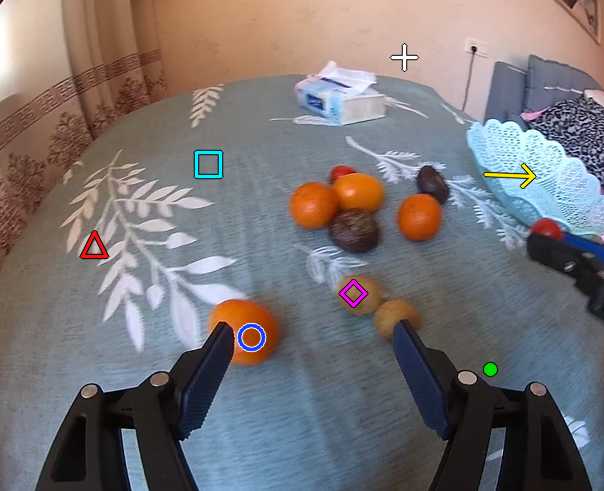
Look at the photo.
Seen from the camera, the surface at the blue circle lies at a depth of 13.3 cm.
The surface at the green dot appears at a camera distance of 12.6 cm.
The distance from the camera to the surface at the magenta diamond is 15.5 cm.
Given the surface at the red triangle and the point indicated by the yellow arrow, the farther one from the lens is the point indicated by the yellow arrow.
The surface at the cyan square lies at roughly 29.8 cm from the camera.
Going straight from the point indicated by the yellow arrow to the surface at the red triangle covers 55.0 cm.
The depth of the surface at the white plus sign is 97.0 cm.
